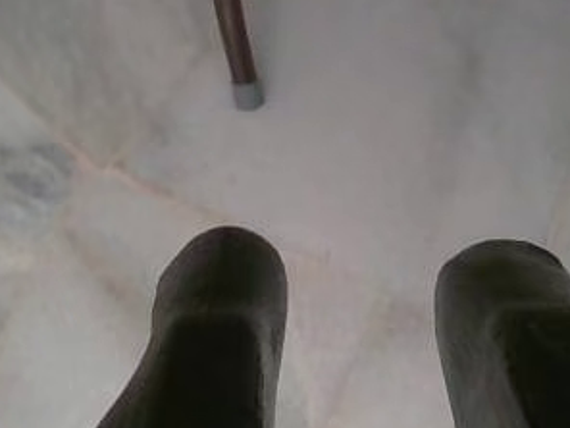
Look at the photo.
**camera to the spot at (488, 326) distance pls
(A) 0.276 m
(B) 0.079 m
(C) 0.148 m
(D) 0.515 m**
(B)

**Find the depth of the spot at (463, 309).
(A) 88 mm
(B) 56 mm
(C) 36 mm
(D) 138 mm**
(A)

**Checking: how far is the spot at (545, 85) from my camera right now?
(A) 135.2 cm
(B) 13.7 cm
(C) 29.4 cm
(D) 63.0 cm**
(D)

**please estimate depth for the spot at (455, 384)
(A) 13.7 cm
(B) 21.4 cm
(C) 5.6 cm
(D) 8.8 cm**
(D)

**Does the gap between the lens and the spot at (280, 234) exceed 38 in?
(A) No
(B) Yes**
(A)

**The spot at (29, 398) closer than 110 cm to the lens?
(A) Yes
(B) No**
(A)

